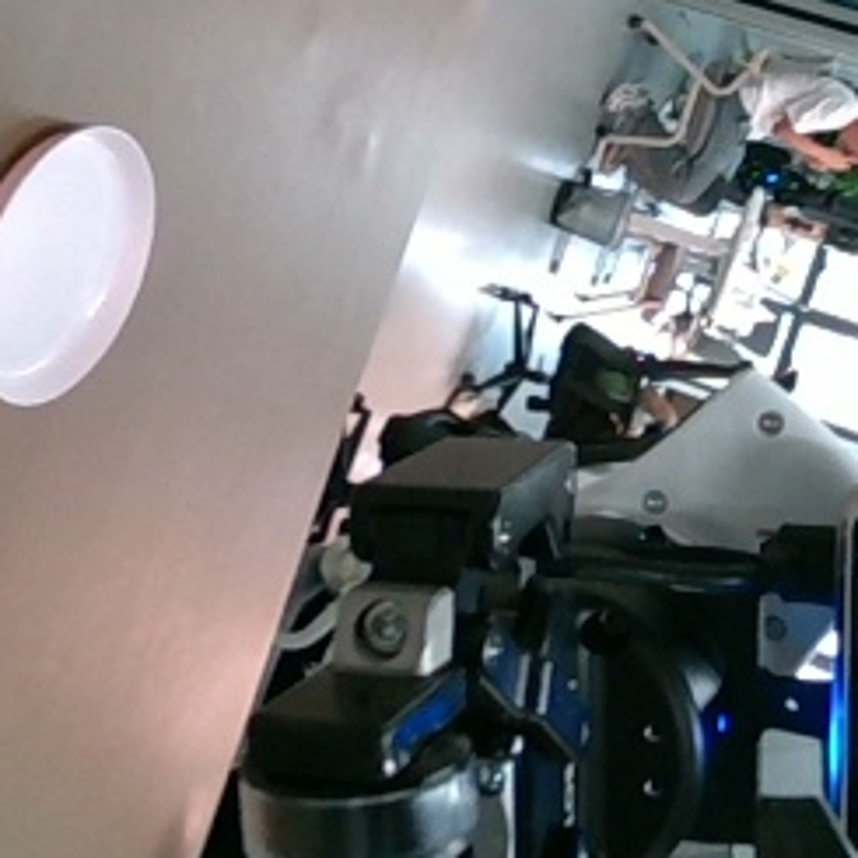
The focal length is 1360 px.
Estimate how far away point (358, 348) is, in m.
1.512
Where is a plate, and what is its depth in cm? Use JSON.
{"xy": [61, 246], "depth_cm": 85.9}
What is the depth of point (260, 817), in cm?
20.4
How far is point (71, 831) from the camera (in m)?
1.207
